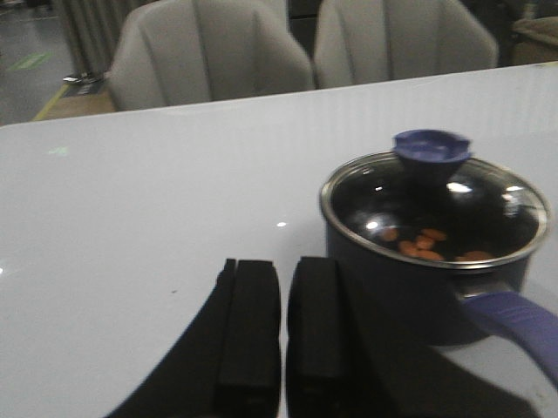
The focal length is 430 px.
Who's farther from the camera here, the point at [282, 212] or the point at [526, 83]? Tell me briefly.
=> The point at [526, 83].
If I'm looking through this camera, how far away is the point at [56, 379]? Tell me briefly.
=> Around 32.4 centimeters.
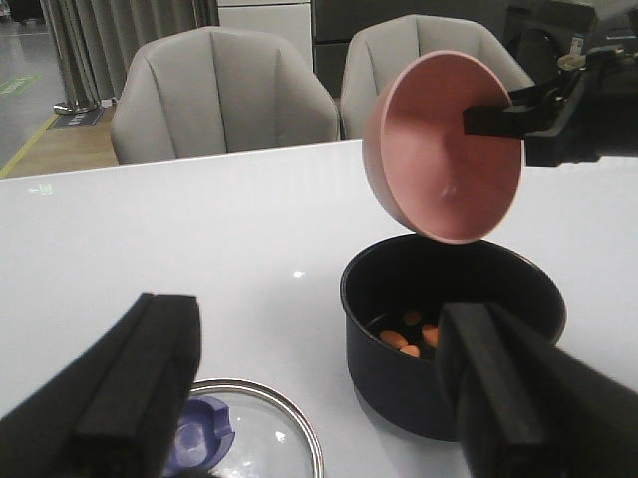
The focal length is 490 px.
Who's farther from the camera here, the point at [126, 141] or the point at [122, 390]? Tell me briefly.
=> The point at [126, 141].
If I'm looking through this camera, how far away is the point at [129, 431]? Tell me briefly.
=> Around 7.2 centimeters.
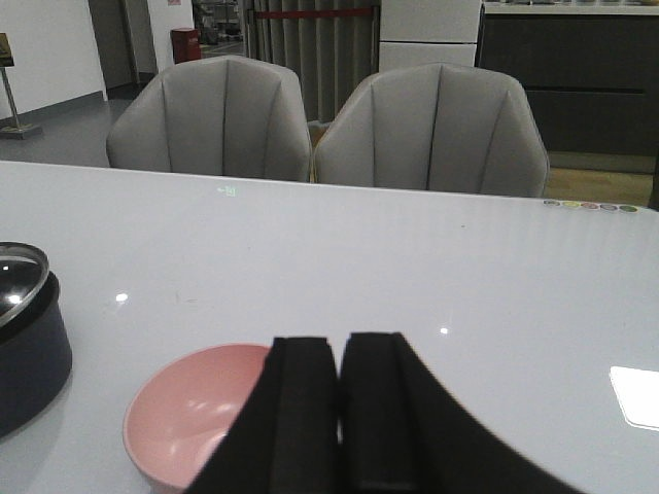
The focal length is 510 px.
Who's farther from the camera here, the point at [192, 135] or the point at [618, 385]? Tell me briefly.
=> The point at [192, 135].
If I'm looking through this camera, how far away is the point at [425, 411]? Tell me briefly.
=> Around 8.1 centimeters.
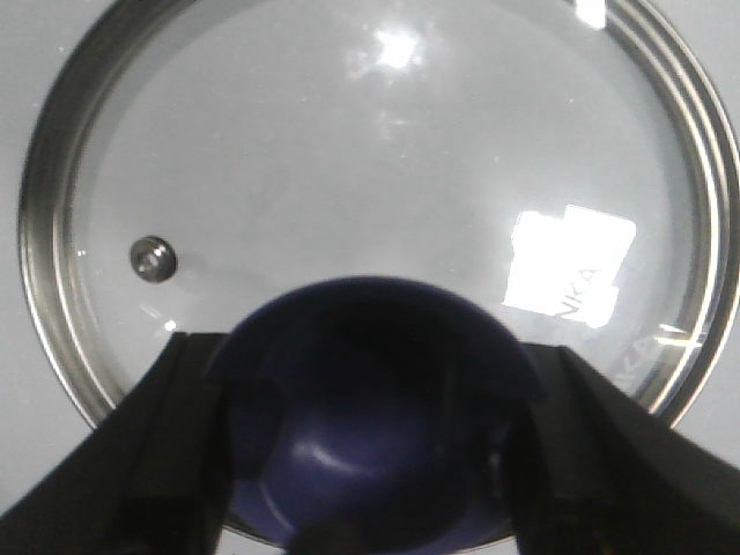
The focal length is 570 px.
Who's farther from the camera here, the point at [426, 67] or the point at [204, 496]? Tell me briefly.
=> The point at [426, 67].
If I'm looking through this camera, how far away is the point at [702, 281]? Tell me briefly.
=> Around 14.4 centimeters.
